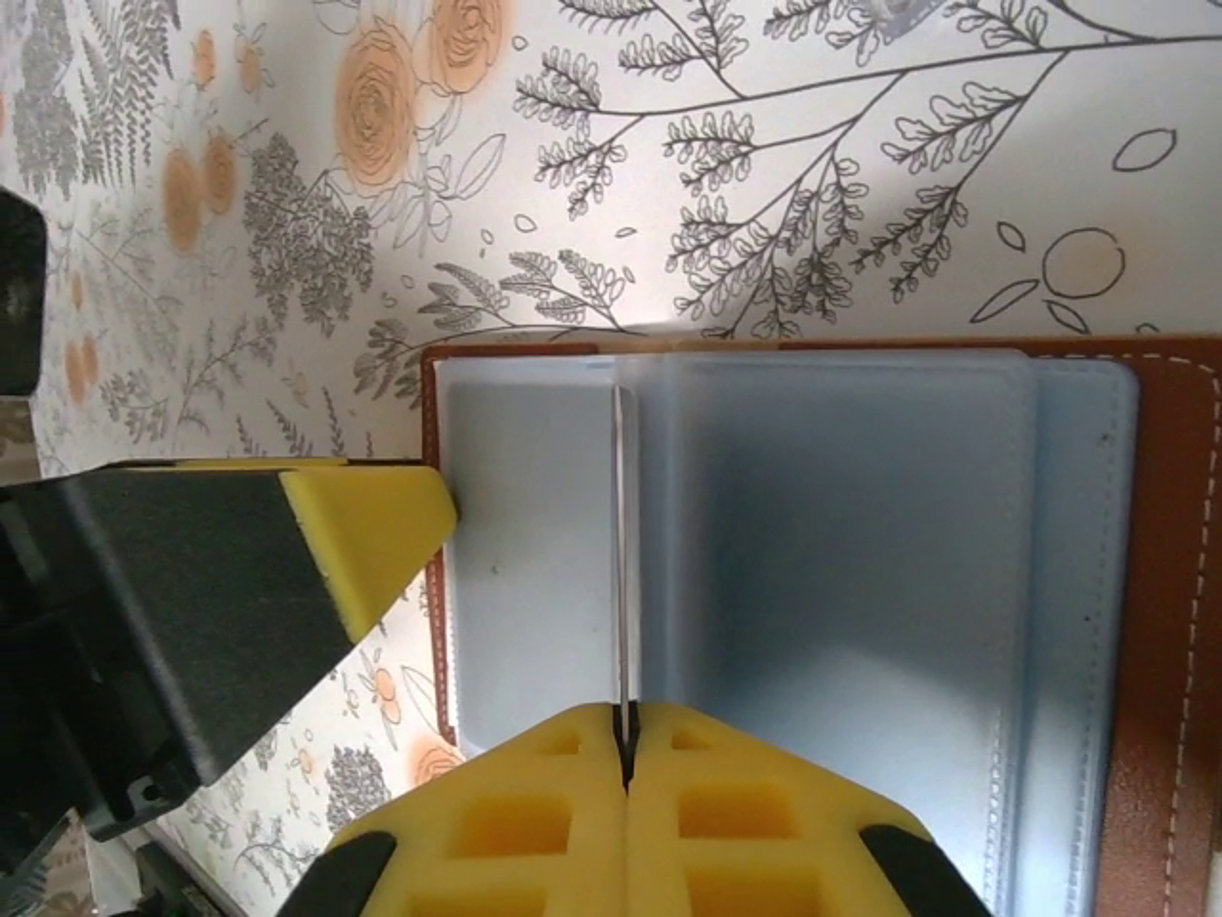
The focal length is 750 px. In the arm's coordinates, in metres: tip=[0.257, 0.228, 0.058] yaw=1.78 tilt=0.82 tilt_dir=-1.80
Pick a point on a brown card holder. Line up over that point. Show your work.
Brown card holder: pixel (1159, 810)
Going straight down, the gripper lands at: (778, 660)
Offset right in the image ~ 0.051 m
Offset up in the image ~ -0.008 m
Image right, in the arm's axes = (cos(yaw), sin(yaw)) = (cos(1.78), sin(1.78)) = (-0.208, 0.978)
Image up, in the arm's axes = (-sin(yaw), cos(yaw)) = (-0.978, -0.208)
Move = offset right * image right + offset up * image up = 0.051 * (-0.208, 0.978) + (-0.008) * (-0.978, -0.208) = (-0.003, 0.052) m
Target = tip + move = (0.257, 0.228) + (-0.003, 0.052) = (0.254, 0.280) m
Length of the move = sqrt((-0.003)**2 + 0.052**2) = 0.052 m
Lined up before the move (within 0.02 m)? 0.052 >= 0.02, so no
